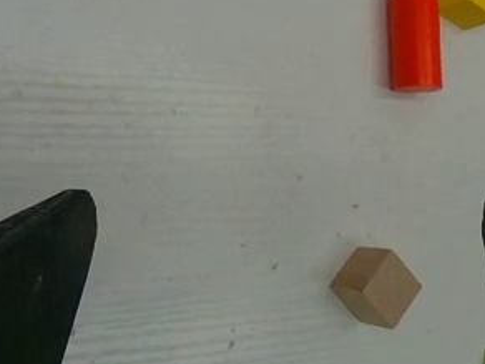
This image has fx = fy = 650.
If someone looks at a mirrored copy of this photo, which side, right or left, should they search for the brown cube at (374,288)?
left
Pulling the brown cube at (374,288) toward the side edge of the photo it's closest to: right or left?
right
